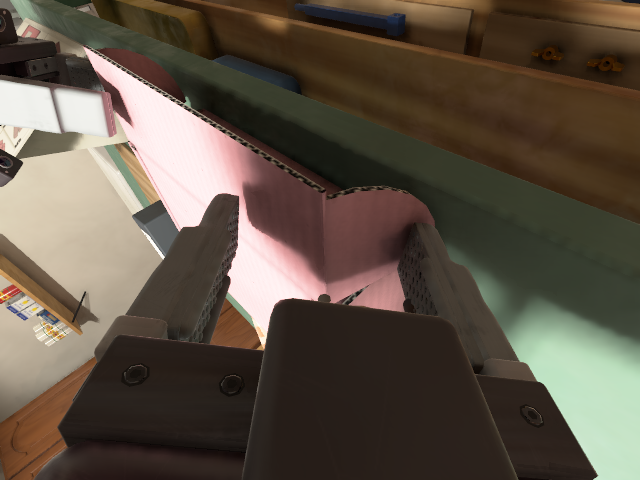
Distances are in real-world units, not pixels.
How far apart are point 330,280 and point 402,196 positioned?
0.155 feet

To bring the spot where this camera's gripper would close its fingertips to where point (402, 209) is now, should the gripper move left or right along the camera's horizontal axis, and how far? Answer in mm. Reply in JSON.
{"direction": "right", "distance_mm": 33}

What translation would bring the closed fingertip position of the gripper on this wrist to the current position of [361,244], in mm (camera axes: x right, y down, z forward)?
(16, 5, -14)

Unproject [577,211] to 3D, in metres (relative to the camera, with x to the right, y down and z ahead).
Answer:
(0.111, -0.012, 0.146)

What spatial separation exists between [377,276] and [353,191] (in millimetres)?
62

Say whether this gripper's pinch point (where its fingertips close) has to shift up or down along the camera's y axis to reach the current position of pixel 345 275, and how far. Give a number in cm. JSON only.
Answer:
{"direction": "down", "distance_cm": 1.9}

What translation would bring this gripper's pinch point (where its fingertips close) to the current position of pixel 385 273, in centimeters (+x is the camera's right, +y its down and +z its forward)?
(3.1, 2.0, 1.3)

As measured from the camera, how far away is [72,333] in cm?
230.9

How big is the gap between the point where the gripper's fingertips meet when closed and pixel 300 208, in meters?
0.032

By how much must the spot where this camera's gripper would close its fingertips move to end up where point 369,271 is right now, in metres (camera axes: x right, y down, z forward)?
(0.022, 0.018, 0.004)

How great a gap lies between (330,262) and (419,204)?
47 millimetres

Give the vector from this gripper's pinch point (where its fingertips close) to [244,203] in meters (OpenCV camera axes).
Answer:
(-0.039, -0.015, 0.010)

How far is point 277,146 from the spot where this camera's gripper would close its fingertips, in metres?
0.131

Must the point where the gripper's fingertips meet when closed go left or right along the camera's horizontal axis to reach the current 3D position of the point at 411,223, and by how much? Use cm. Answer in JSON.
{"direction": "right", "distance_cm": 4.0}

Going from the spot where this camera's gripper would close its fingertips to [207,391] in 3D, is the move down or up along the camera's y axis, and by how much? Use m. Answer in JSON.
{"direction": "down", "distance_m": 0.031}

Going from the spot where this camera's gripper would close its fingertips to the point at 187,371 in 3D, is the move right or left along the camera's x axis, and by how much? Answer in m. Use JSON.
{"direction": "left", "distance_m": 0.027}

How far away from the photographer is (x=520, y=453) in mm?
63

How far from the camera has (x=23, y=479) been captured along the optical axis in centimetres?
172.3

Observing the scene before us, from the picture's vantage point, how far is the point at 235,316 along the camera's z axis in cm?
224.9

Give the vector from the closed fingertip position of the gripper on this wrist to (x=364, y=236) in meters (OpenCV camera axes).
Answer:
(0.017, 0.001, -0.017)
